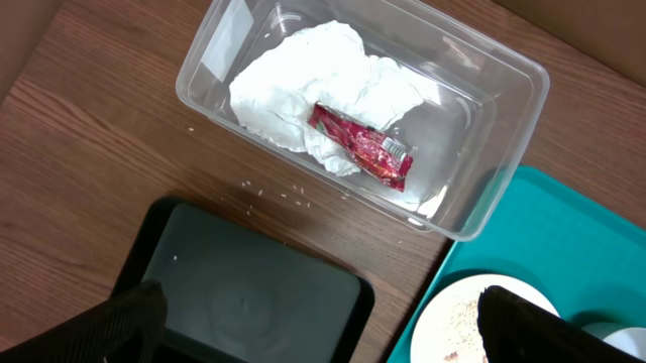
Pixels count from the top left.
fingertip advance needed to reach the plate seen at (431, 332) (inches): 8.0
planar gripper move to the plate seen at (431, 332) (inches; count right and down as positive): [5.0, 10.3]
